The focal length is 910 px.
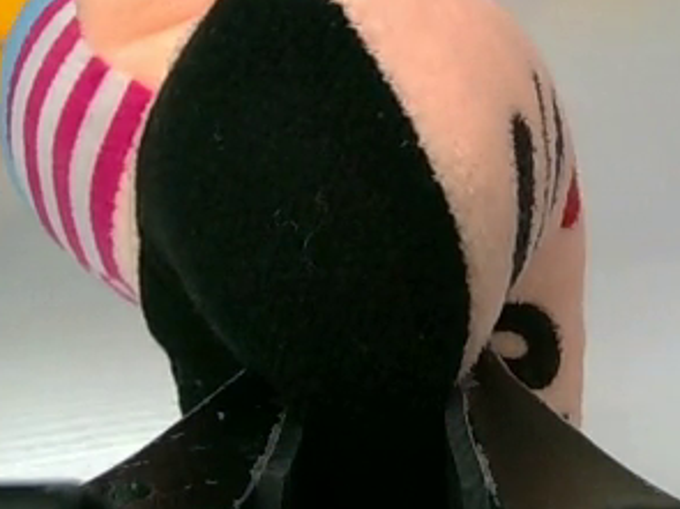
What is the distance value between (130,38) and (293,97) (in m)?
0.08

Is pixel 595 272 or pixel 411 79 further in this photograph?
pixel 595 272

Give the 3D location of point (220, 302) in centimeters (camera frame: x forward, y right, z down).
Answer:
(9.9, -1.3, 0.5)

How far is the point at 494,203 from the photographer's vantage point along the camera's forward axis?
0.327ft

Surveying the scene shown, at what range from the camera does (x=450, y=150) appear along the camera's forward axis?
9.5cm

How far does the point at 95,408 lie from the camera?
0.48 metres

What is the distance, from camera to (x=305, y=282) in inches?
3.71

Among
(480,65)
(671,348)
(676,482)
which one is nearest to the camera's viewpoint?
(480,65)

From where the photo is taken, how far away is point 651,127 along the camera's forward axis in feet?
1.92

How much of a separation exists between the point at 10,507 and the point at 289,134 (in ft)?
0.21

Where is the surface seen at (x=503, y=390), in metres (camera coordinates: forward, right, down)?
(0.104, 0.019, 0.016)

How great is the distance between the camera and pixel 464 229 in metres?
0.10

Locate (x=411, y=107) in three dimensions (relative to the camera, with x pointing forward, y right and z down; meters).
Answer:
(0.094, 0.008, -0.015)

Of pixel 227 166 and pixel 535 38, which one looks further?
pixel 535 38

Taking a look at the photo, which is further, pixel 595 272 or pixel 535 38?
pixel 535 38

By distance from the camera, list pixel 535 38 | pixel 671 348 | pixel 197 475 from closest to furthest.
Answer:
1. pixel 197 475
2. pixel 671 348
3. pixel 535 38

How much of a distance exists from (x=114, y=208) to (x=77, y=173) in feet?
0.03

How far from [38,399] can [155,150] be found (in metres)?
0.41

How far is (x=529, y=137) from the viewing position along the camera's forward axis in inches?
4.46

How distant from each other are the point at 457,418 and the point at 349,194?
2.6 cm

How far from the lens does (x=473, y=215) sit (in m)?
0.10

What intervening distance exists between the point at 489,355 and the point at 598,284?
0.42 metres

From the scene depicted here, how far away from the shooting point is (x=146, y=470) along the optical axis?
82 mm
